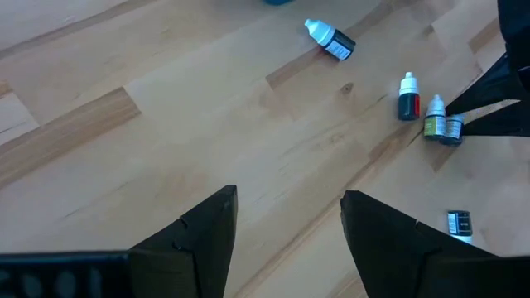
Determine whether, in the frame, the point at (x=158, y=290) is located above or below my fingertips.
below
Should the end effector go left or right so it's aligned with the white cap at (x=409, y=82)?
right
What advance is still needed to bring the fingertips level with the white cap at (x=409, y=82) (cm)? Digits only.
17.5
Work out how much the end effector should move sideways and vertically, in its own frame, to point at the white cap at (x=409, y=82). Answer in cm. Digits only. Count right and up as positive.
[13.0, 3.0]
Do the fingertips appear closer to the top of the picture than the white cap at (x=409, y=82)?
no
